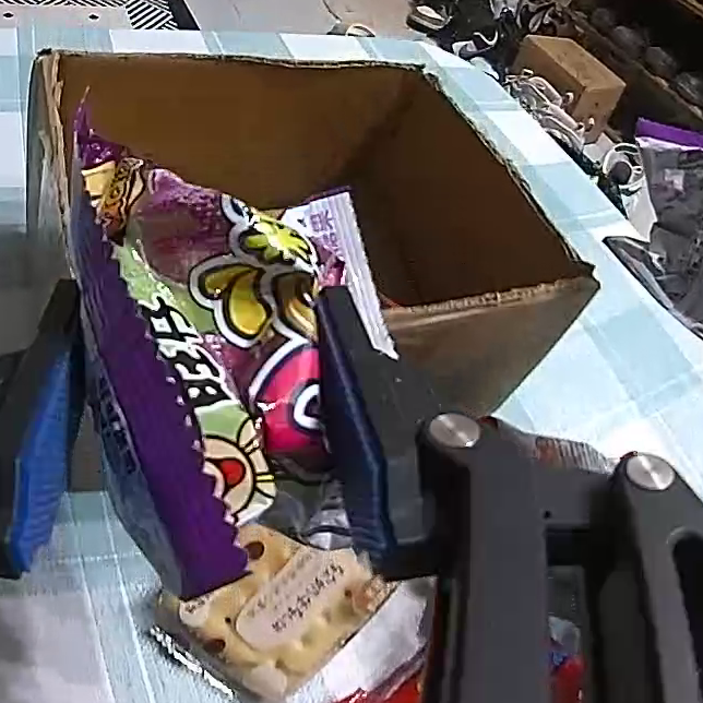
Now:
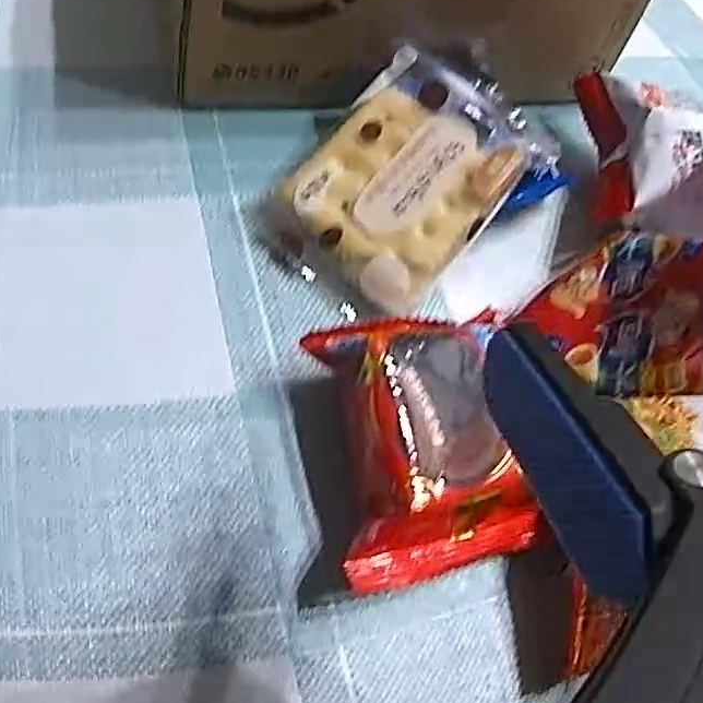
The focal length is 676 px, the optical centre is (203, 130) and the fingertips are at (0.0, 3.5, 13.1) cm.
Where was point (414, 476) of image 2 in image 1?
out of view
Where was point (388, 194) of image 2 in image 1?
[268, 612]
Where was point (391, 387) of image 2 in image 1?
out of view
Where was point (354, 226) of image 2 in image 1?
[236, 638]
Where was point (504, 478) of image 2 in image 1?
out of view
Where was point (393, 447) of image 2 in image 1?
out of view
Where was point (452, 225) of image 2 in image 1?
[329, 635]
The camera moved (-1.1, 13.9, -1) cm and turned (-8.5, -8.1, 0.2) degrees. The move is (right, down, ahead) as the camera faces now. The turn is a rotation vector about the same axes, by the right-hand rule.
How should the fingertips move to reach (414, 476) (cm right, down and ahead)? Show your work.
Match in image 1: out of view, so can't triangulate
Depth ≈ 17.1 cm
Right of the camera ≈ 6.2 cm
Down from the camera ≈ 10.1 cm
From the fingertips = (right, down, depth) − fingertips = (6.2, 10.1, 17.1) − (0.0, 3.5, 13.1) = (6.2, 6.6, 4.0) cm
Between the fingers? no
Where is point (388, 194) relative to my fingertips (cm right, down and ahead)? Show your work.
Match in image 1: (268, 612)
Lens distortion: too large to triangulate
Depth ≈ 25.7 cm
Right of the camera ≈ 7.3 cm
Down from the camera ≈ 2.5 cm
From the fingertips = (right, down, depth) − fingertips = (7.3, 2.5, 25.7) − (0.0, 3.5, 13.1) = (7.3, -1.0, 12.6) cm
Between the fingers? no
